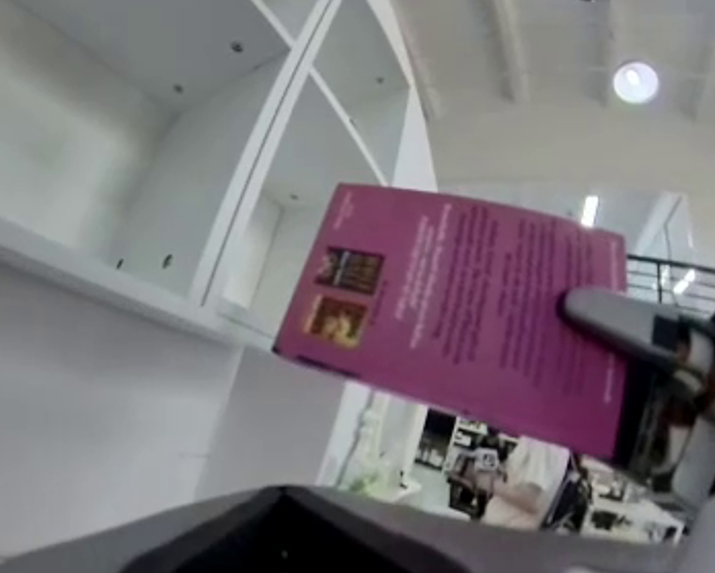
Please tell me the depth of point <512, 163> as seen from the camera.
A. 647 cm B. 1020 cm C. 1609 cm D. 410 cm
D
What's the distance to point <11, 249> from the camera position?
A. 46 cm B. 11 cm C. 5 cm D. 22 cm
B
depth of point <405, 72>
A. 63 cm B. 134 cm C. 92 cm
A
